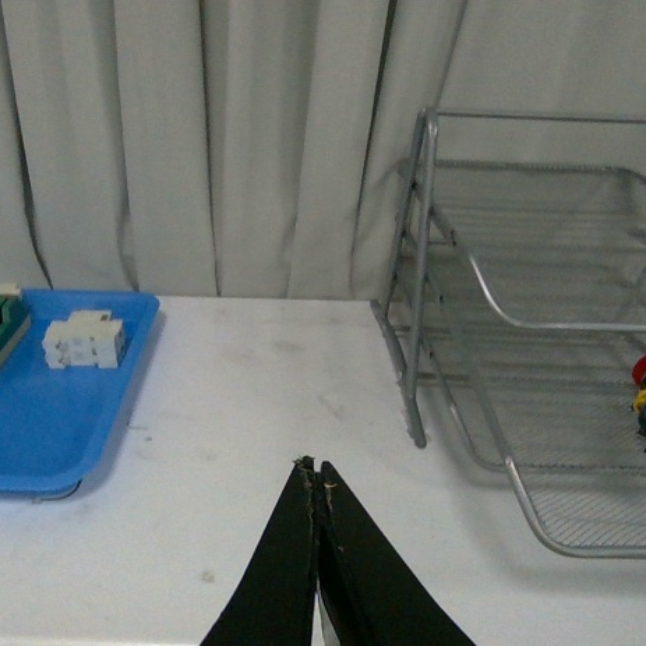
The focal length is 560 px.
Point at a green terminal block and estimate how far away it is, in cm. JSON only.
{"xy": [2, 320], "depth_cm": 59.8}
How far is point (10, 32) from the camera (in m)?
0.545
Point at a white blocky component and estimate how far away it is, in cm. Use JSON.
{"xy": [89, 338], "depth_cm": 56.5}
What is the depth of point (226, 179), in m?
0.632
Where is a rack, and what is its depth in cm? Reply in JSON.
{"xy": [579, 236], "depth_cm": 66.6}
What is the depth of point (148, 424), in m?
0.515
